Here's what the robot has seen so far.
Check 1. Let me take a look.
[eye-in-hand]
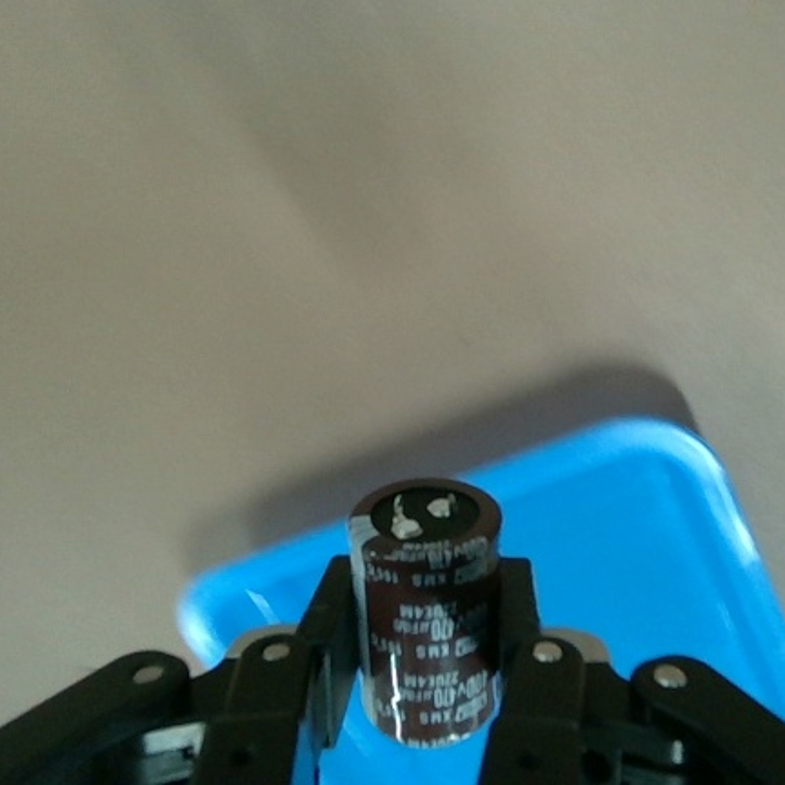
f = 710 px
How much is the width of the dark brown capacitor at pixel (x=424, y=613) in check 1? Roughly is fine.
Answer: 3 centimetres
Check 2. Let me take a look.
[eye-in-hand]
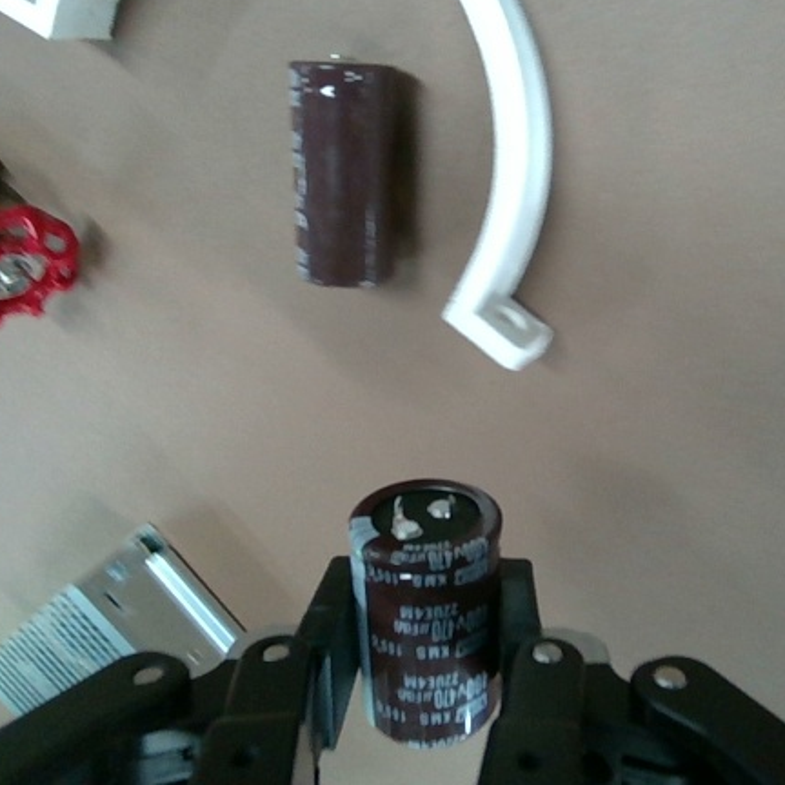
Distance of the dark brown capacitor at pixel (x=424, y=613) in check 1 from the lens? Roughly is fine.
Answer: 13 centimetres
